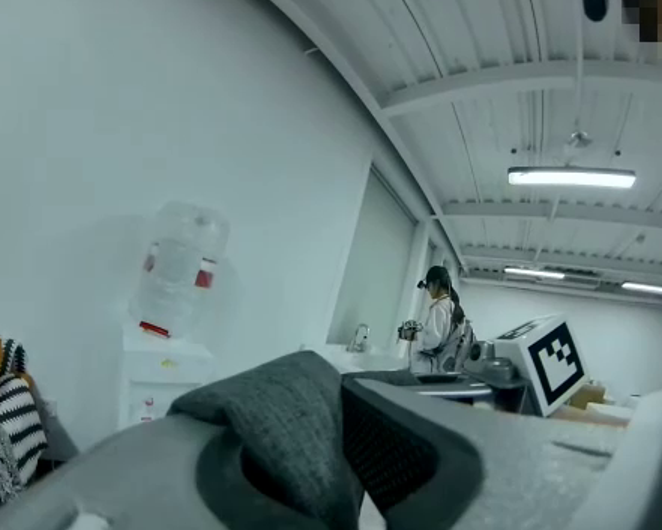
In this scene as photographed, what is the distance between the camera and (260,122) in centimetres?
111.8

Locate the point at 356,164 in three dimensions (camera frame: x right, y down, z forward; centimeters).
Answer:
(20.8, -83.4, 178.7)

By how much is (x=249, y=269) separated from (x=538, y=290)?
5.771 m

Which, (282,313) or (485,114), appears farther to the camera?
(485,114)

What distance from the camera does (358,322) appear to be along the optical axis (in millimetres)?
2190

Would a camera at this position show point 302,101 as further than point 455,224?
No

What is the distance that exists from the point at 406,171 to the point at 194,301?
2.518 m

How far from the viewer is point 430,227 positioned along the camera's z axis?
3.279m

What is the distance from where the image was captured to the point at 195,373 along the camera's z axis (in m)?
0.662

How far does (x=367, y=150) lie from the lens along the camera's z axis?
1.885 m

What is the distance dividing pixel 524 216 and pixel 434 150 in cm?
149.6

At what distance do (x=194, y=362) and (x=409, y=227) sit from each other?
2.986m

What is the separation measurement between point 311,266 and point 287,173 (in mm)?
605

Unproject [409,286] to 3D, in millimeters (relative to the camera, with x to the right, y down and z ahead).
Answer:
(1072, 286, 3007)

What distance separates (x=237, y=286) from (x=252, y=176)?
0.579 metres

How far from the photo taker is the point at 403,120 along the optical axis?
6.330ft

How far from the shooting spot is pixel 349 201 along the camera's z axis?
68.67 inches

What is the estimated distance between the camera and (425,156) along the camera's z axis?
2.314m

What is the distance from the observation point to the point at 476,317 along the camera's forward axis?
4.583 meters

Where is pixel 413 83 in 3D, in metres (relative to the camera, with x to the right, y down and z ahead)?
(0.656, -1.475, 1.497)

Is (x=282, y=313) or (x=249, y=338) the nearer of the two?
(x=249, y=338)

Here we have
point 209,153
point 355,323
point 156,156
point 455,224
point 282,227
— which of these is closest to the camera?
point 156,156

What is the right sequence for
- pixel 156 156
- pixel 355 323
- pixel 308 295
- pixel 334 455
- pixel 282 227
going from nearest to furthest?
1. pixel 334 455
2. pixel 156 156
3. pixel 282 227
4. pixel 308 295
5. pixel 355 323
